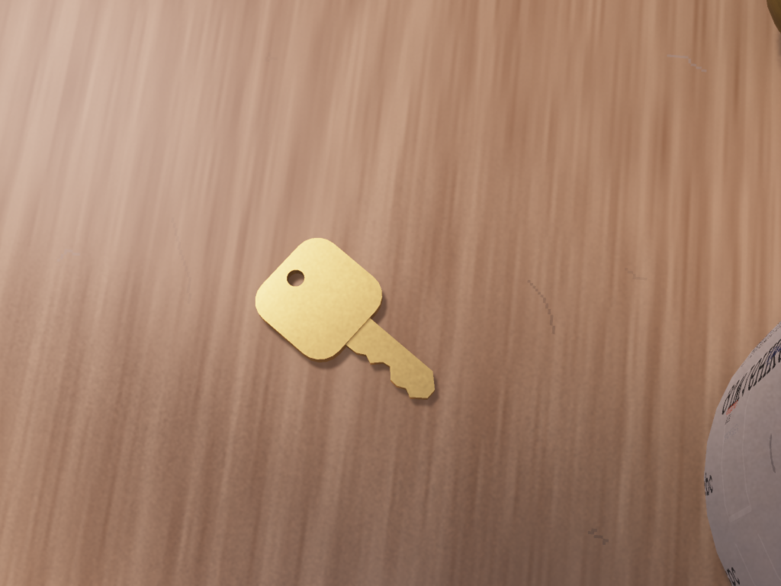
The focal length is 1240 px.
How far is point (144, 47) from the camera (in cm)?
29.8
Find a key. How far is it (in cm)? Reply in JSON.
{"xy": [336, 313], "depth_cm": 27.3}
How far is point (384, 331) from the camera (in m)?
0.27
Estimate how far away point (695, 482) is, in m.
0.26
